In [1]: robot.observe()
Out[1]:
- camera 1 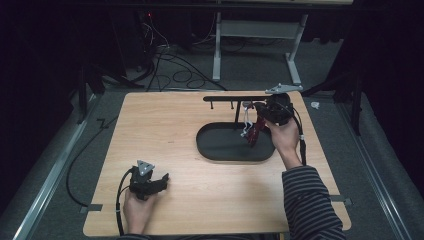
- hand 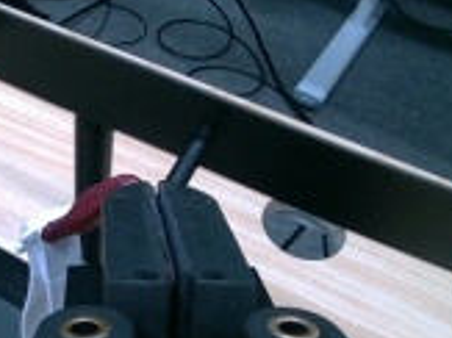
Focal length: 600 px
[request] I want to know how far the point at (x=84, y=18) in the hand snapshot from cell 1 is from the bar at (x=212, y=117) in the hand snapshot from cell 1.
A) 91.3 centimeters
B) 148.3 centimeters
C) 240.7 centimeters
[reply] B
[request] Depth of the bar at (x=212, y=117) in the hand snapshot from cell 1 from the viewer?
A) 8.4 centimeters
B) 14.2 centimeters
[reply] B
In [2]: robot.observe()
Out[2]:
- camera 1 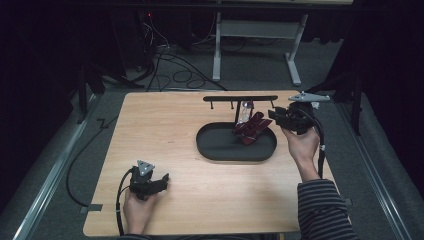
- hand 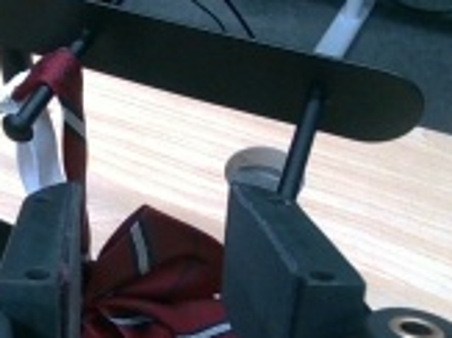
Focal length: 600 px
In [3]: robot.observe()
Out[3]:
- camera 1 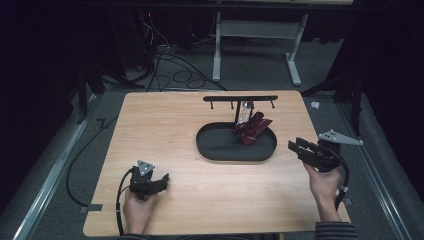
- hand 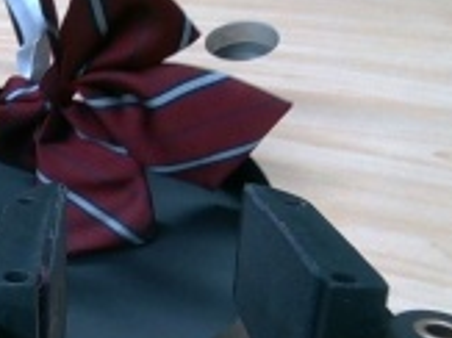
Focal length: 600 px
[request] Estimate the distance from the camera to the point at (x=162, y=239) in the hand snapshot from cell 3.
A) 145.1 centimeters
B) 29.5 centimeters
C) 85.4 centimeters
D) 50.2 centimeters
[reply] B
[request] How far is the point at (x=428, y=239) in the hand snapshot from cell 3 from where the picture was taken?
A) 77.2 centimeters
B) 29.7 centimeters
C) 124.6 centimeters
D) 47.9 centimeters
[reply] B
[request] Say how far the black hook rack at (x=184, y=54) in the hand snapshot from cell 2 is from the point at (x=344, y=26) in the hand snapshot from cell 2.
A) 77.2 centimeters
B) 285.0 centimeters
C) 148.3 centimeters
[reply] C
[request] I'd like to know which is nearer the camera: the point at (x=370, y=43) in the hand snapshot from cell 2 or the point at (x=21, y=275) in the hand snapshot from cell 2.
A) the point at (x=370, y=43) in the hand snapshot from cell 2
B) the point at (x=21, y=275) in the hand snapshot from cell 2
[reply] B
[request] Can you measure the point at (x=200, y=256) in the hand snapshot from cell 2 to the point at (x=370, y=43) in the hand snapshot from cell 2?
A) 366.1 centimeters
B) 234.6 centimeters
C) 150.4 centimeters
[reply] C
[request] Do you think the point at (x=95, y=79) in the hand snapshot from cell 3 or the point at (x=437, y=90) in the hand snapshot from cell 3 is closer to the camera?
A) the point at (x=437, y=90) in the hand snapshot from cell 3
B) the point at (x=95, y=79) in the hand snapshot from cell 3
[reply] B
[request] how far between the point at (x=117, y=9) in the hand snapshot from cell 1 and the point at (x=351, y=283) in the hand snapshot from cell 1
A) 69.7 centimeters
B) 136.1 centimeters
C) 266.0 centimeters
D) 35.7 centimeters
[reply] B
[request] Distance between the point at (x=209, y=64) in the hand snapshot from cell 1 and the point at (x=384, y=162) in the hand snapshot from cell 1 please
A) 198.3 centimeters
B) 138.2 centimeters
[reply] B
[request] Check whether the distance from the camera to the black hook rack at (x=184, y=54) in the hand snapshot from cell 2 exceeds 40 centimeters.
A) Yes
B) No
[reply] B
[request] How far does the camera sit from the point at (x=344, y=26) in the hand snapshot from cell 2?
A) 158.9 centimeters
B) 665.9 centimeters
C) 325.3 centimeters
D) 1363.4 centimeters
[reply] A
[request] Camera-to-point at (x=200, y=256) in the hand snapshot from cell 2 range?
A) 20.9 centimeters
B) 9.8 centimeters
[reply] A
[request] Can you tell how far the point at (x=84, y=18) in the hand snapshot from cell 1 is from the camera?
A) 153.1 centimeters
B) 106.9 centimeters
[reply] A
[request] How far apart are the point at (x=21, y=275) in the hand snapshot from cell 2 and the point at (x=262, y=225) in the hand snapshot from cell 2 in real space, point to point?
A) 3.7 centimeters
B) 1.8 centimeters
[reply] A
